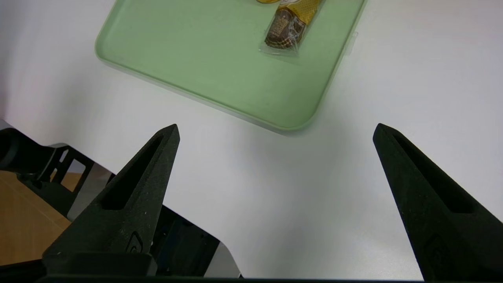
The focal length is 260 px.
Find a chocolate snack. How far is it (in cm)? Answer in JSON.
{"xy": [301, 16], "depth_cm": 29.0}
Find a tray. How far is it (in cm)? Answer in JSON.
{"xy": [184, 41], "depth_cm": 36.7}
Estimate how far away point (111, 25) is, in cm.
42.1
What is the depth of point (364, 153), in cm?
26.2
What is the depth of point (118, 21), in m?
0.421
